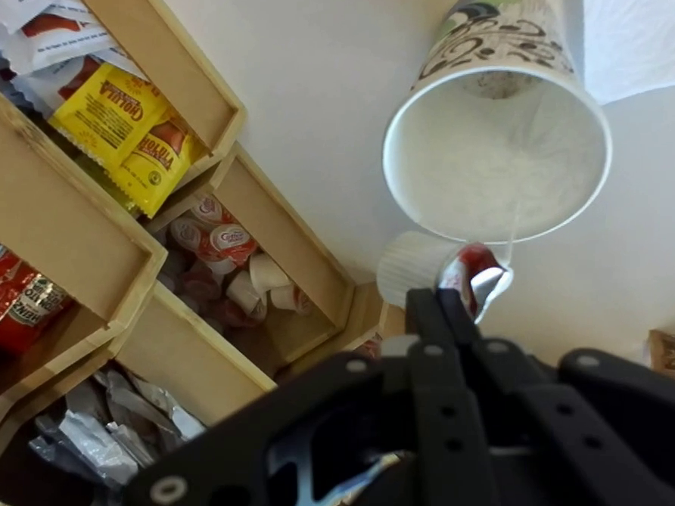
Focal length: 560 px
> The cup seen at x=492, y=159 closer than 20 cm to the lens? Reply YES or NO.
NO
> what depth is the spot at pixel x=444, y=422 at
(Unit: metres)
0.09 m
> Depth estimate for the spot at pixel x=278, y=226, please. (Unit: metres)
0.42 m
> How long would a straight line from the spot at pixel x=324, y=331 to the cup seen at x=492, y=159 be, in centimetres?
24 cm
